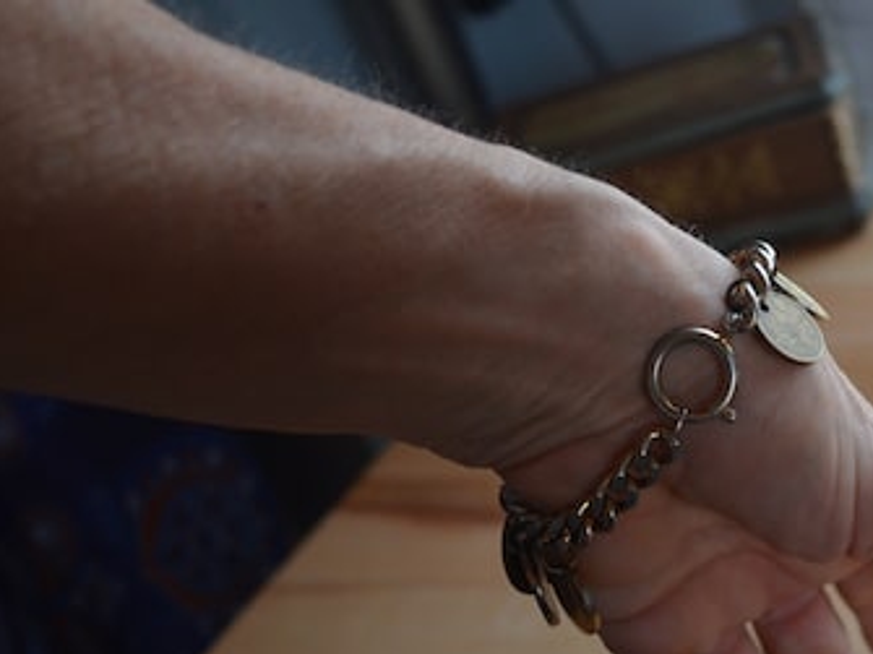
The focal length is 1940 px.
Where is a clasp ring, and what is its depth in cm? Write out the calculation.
Pixel: (723, 368)
Edges: (678, 329), (710, 418)
Size in the image = sqrt((710 - 678)**2 + (418 - 329)**2) = 95 px
Actual size ~ 1.8 cm
Depth = focal length * actual size / size in the image = 1940 * 1.8 / 95 = 36.8 cm
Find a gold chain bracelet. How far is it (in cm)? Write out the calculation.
Pixel: (663, 444)
Edges: (522, 590), (788, 282)
Size in the image = sqrt((788 - 522)**2 + (590 - 282)**2) = 407 px
Actual size ~ 8.1 cm
Depth = focal length * actual size / size in the image = 1940 * 8.1 / 407 = 38.6 cm
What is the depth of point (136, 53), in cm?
33.5
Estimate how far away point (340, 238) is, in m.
0.346
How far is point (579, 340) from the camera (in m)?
0.371
